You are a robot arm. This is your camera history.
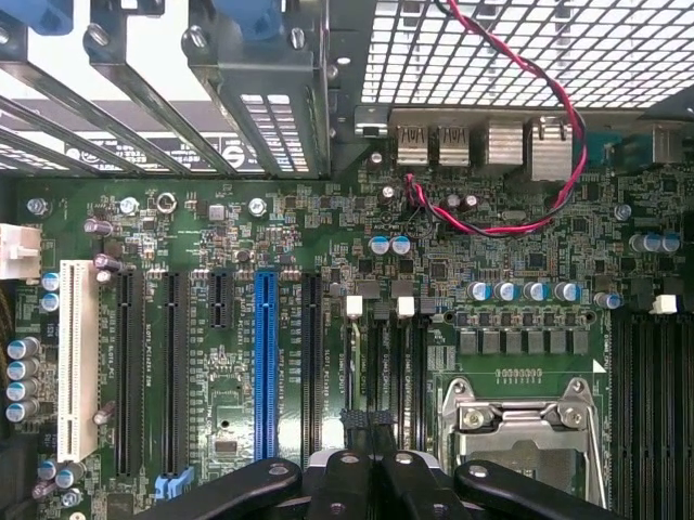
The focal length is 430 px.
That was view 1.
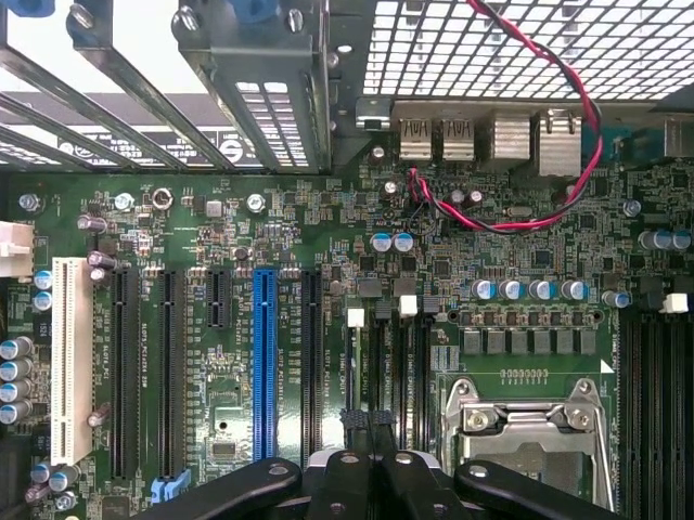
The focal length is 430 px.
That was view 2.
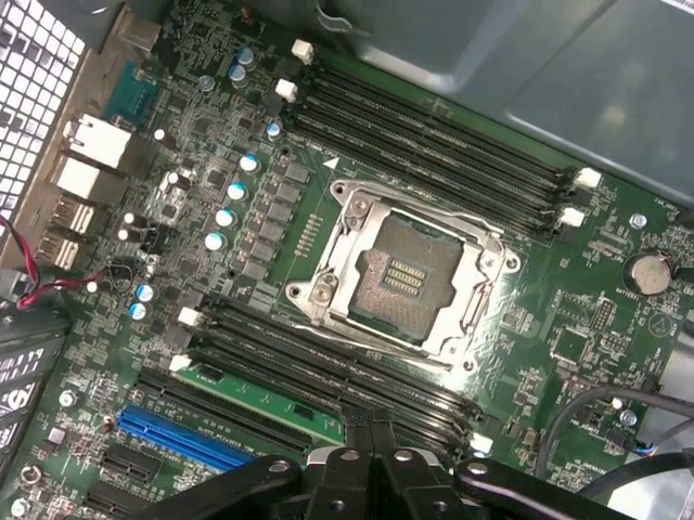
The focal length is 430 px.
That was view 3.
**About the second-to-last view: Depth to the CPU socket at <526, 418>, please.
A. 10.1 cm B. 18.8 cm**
B

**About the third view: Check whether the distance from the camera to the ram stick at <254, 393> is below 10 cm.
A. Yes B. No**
B

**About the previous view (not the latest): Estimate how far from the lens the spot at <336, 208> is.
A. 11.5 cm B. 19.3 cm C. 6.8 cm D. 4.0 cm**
B

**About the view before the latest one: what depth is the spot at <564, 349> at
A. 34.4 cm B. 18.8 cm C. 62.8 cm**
B

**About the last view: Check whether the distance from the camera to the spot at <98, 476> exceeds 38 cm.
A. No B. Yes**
A

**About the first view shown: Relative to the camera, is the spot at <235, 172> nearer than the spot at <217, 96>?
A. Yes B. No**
B

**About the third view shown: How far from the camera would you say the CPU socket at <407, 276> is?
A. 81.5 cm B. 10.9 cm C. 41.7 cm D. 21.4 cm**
D

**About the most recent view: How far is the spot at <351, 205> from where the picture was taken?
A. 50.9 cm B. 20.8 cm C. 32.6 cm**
B

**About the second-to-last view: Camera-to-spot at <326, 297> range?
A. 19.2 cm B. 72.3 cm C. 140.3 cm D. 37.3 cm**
A

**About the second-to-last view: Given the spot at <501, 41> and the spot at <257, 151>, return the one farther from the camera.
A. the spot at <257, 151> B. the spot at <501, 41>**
A

